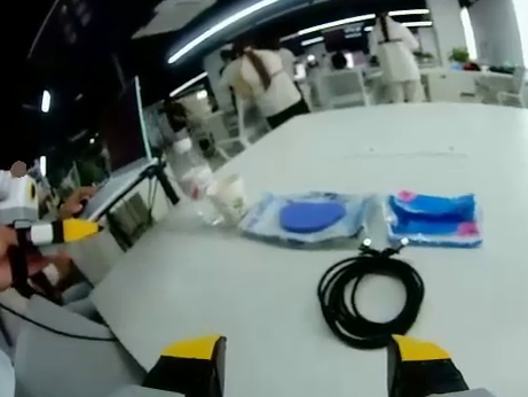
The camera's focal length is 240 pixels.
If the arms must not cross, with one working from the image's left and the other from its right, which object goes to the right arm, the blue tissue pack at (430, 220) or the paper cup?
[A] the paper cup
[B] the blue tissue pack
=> [B]
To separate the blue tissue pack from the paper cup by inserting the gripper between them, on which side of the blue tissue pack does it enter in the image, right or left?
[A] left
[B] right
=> [A]
